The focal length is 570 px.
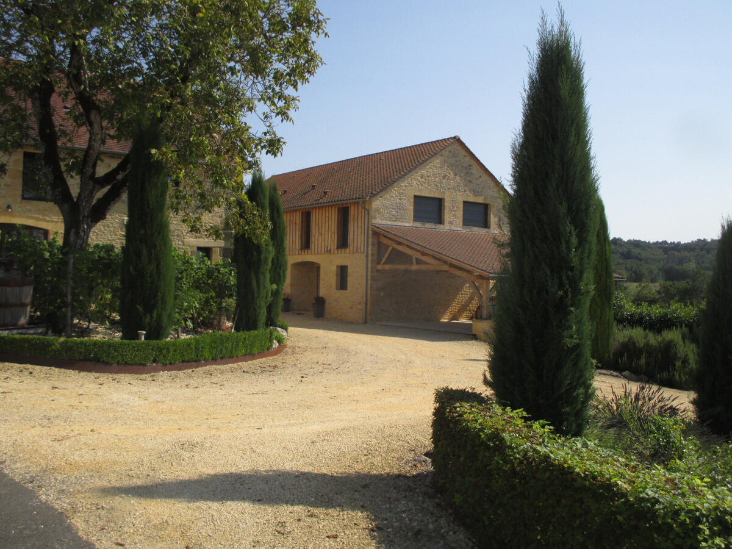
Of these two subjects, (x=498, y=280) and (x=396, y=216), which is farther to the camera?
(x=396, y=216)

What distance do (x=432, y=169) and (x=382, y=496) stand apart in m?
19.9

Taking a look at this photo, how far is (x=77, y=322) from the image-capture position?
1162 cm

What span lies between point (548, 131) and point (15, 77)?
1051 cm

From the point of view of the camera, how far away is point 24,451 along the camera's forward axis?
513 cm

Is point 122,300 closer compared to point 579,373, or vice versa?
point 579,373

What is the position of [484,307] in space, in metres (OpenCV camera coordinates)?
(3.81, 1.07, 18.27)

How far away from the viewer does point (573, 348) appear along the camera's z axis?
472 centimetres

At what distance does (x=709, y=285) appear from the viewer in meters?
6.29

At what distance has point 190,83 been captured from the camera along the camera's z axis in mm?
10758

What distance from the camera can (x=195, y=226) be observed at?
40.1 ft

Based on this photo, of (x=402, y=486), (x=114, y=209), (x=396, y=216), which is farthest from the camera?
(x=396, y=216)

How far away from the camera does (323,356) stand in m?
13.0

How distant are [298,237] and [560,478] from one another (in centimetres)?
2312

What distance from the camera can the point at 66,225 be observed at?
11.6 m

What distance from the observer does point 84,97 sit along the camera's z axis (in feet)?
36.5

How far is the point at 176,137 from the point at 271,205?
15.5ft

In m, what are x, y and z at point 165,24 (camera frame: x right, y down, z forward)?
(-3.80, -4.72, 10.70)

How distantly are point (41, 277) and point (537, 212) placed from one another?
9.75 m

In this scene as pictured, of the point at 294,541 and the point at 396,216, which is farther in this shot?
the point at 396,216

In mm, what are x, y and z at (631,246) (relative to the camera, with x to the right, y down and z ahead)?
(30230, -3235, 64562)

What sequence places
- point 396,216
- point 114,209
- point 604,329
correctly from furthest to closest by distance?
point 396,216 > point 114,209 > point 604,329

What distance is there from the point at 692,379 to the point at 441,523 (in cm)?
401
